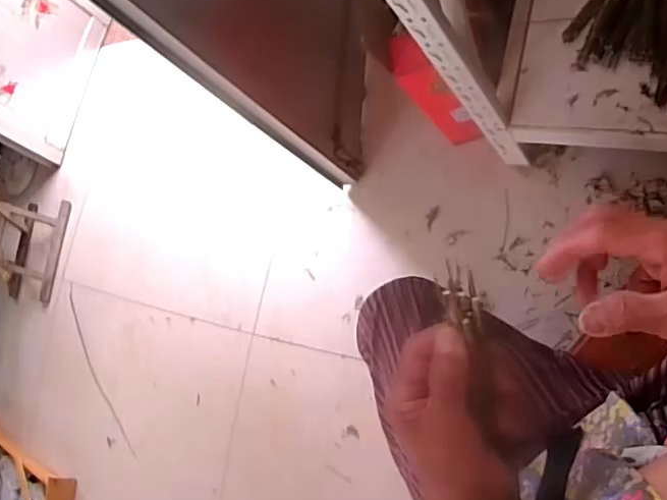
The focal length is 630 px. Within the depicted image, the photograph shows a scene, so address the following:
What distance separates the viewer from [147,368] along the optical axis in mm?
1553

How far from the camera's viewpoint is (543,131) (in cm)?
98.5

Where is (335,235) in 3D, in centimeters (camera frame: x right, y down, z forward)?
(0.5, -3.1, 135.0)

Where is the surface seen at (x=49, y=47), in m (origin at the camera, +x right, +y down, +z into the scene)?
(-1.072, -0.698, 2.045)

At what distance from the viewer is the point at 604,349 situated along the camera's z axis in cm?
58.5

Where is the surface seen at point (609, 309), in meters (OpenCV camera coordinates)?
(0.148, 0.034, 0.315)

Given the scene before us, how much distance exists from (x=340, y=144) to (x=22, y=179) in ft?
5.04

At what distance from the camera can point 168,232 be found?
164.1 cm

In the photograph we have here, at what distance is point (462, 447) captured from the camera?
1.137ft

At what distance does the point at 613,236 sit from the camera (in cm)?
31.2

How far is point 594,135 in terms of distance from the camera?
3.085 ft

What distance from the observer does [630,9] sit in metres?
0.93

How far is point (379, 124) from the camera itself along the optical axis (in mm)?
1378
